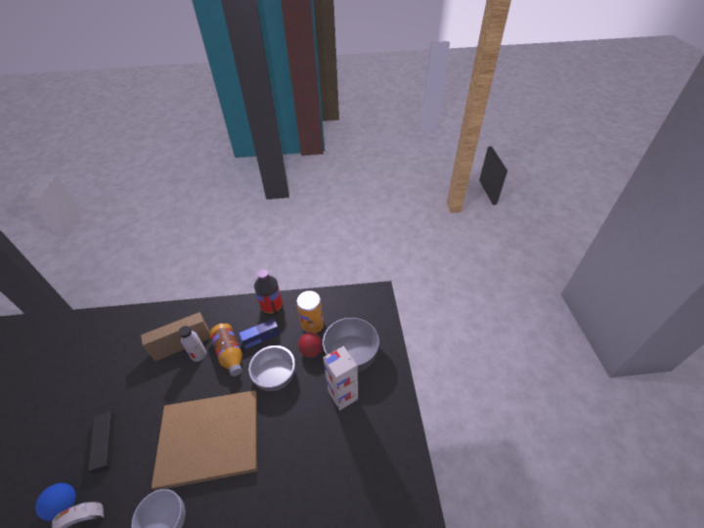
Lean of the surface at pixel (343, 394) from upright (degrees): 0
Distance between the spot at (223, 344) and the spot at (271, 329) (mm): 133
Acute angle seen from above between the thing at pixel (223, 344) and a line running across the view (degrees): 61
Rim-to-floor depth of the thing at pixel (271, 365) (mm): 43
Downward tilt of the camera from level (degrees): 47
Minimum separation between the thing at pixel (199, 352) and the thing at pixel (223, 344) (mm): 26
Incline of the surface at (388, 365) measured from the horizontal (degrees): 0
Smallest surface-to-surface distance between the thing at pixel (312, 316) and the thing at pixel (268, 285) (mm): 79
